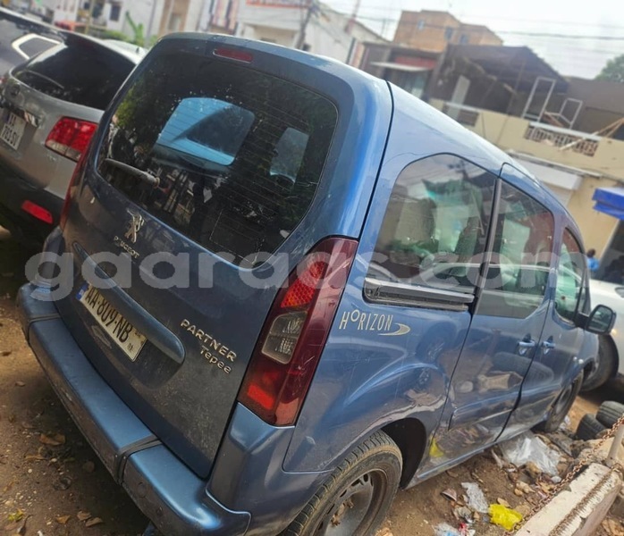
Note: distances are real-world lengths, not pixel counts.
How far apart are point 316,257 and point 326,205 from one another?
0.57 ft

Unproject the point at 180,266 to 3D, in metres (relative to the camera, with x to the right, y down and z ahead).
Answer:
(-0.48, 0.00, 1.84)

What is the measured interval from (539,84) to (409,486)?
80.2ft

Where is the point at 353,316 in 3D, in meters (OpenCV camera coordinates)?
(0.14, 0.16, 1.70)

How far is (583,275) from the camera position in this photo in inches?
149

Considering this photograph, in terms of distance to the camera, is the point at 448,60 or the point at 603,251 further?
the point at 448,60

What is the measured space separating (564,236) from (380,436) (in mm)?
1869

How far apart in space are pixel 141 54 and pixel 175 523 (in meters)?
4.67

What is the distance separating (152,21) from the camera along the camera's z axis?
37531 millimetres

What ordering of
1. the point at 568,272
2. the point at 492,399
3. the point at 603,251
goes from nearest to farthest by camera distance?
the point at 492,399 → the point at 568,272 → the point at 603,251

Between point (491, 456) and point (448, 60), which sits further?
point (448, 60)

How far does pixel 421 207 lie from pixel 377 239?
327mm

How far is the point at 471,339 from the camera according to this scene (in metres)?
2.34

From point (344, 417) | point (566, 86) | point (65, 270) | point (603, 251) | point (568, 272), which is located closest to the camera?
point (344, 417)

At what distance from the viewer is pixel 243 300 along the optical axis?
5.49ft

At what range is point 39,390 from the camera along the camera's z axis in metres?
2.83

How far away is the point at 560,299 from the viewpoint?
3324 mm

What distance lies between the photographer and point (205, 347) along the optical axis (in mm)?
1731

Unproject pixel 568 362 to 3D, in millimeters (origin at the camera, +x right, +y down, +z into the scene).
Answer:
(1930, 711, 3801)

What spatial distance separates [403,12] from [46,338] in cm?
3999

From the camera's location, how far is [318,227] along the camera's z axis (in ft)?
5.33

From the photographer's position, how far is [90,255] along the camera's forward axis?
2.24 meters
